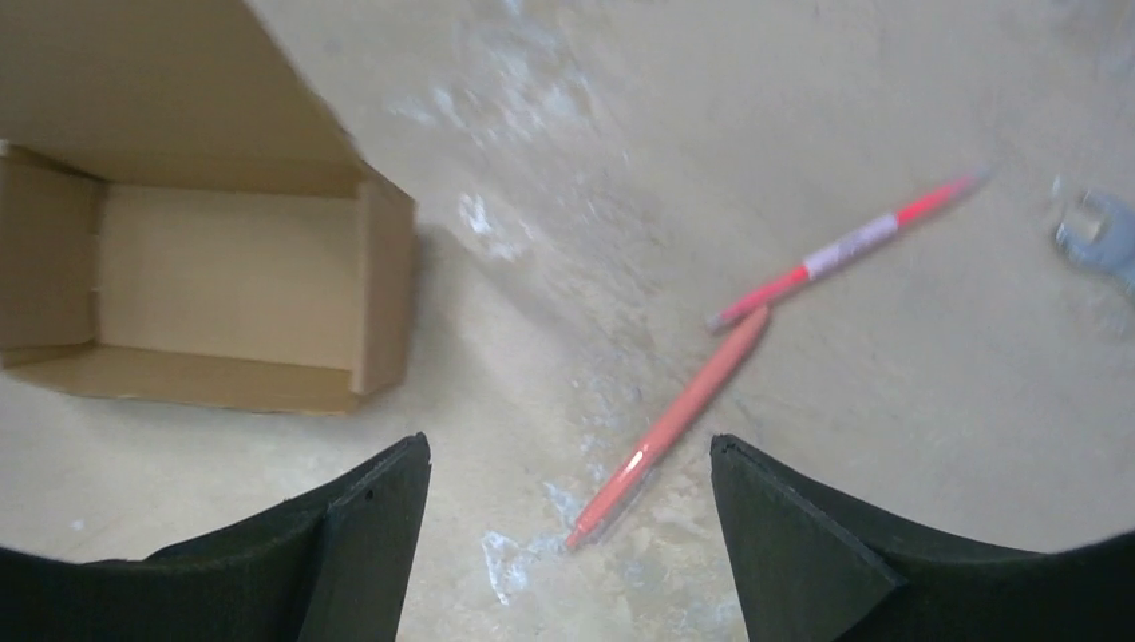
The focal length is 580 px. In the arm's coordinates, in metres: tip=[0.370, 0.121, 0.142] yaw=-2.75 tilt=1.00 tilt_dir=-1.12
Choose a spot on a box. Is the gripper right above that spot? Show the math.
Box: pixel (206, 228)
Going straight down, the gripper lands at: (602, 435)
Offset right in the image ≈ -0.206 m
Offset up in the image ≈ 0.108 m
Image right, in the arm's axes = (cos(yaw), sin(yaw)) = (cos(-2.75), sin(-2.75)) = (-0.924, -0.382)
Image up, in the arm's axes = (-sin(yaw), cos(yaw)) = (0.382, -0.924)
Move = offset right · image right + offset up · image up = -0.206 · (-0.924, -0.382) + 0.108 · (0.382, -0.924) = (0.232, -0.021) m
New position = tip + move = (0.370, 0.121) + (0.232, -0.021) = (0.602, 0.100) m
Length of the move = √(0.232² + (-0.021)²) = 0.233 m
Lined up (within 0.02 m)? 0.233 ≥ 0.02, so no
